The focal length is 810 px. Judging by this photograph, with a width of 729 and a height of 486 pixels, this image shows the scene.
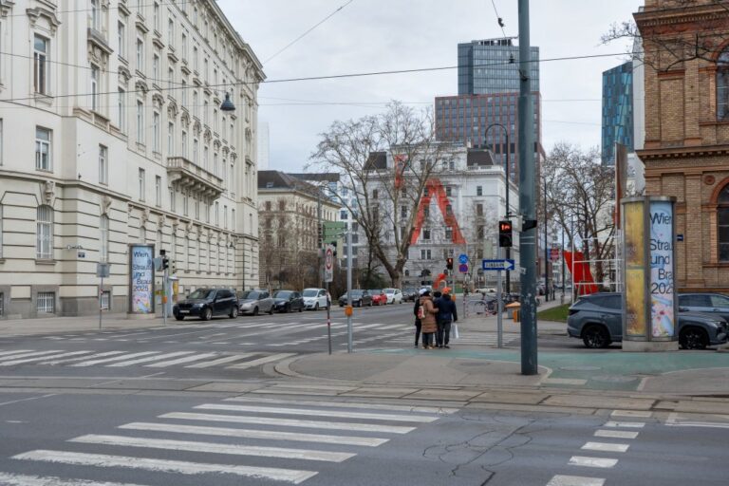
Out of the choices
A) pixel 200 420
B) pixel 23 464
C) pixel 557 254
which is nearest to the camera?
pixel 23 464

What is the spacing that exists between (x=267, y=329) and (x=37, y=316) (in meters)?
13.1

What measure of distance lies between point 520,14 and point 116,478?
11.9 m

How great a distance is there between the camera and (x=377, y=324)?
37250 millimetres

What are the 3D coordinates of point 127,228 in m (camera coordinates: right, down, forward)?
(-13.92, -0.87, 47.66)

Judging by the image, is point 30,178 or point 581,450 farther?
point 30,178

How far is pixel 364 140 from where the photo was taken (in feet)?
231

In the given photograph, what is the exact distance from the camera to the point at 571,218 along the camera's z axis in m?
61.5

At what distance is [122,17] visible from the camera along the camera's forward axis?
47094mm

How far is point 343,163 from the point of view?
71.1m

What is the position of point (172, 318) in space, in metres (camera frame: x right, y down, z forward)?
(-10.48, 4.11, 44.19)

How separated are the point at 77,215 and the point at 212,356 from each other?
2212cm

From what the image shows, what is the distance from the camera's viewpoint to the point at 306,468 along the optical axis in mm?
7578

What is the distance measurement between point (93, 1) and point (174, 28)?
14024 millimetres

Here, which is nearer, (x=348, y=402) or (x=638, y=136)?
(x=348, y=402)

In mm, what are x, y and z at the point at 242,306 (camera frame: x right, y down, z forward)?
(-7199, 3726, 47844)

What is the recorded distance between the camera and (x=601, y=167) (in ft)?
164

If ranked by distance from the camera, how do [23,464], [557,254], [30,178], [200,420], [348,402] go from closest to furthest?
[23,464] < [200,420] < [348,402] < [30,178] < [557,254]

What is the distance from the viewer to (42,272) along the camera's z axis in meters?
38.5

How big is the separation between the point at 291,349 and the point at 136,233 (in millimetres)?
29249

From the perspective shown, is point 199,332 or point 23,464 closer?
point 23,464

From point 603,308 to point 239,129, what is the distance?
58092 millimetres

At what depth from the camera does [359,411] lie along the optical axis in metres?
11.5
